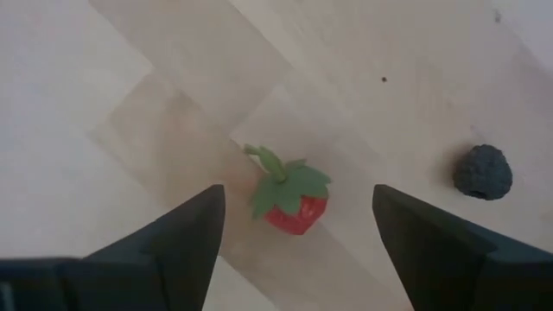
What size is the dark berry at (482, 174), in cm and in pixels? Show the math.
True span ~ 2.8 cm
Edges: (477, 198), (490, 145)
Span in the image = sqrt((490 - 477)**2 + (198 - 145)**2) = 55 px
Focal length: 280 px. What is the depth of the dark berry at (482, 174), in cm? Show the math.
Depth = focal length * true span / span in the image = 280 * 2.8 / 55 = 14.3 cm
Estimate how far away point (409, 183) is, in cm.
15.0
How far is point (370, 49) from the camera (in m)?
0.145
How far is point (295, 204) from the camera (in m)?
0.111
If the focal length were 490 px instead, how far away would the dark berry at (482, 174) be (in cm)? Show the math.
Depth = focal length * true span / span in the image = 490 * 2.8 / 55 = 24.9 cm
